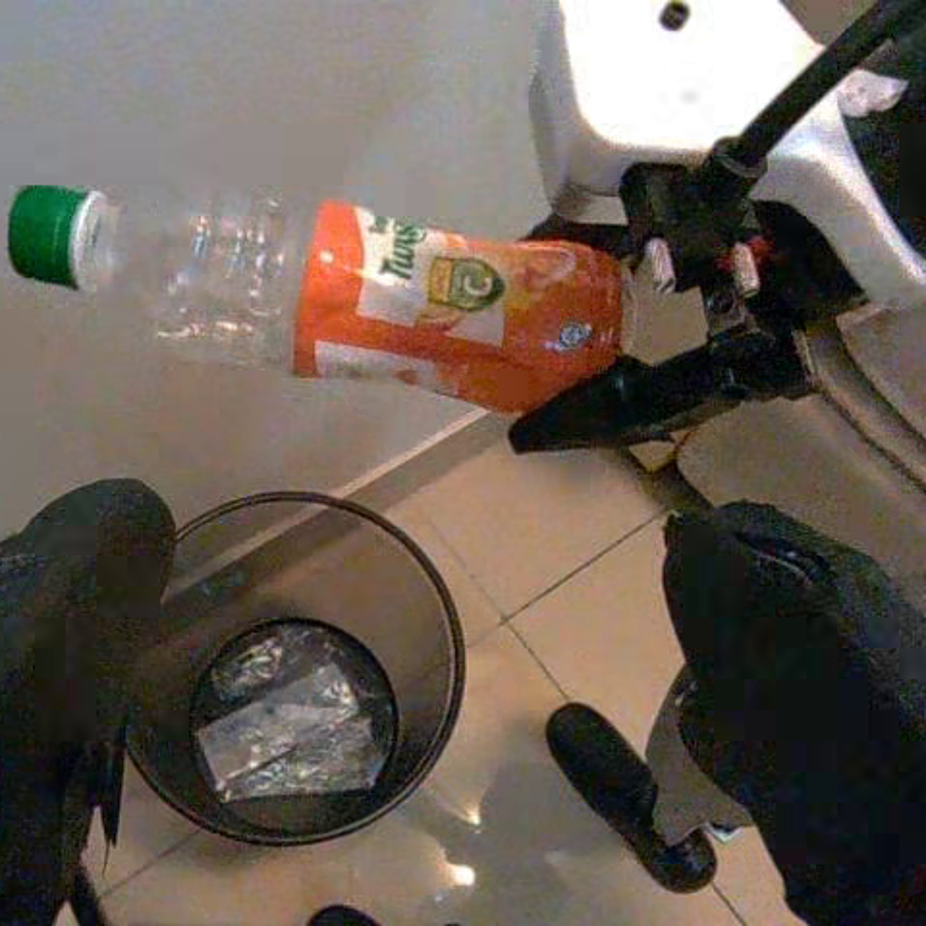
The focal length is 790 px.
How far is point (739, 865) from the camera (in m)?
0.765
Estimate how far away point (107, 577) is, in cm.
8.0
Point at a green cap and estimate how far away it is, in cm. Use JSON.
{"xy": [41, 213], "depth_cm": 22.3}
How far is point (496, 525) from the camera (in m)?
0.874
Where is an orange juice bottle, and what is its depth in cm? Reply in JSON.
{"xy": [328, 290], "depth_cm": 22.1}
